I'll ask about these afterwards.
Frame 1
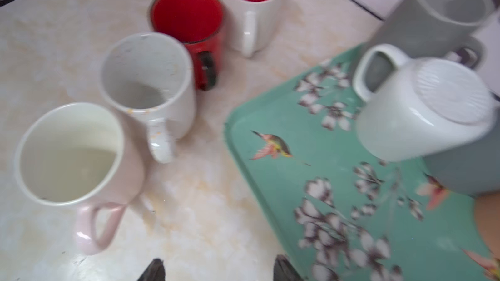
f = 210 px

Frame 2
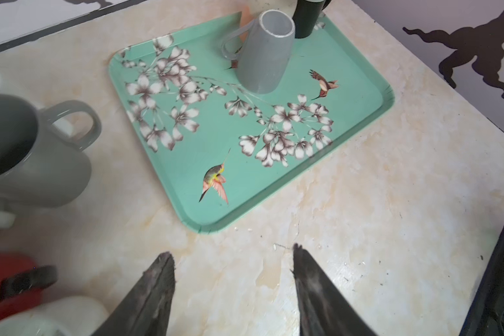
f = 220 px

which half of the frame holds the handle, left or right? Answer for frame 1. right
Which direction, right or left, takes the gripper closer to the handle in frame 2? left
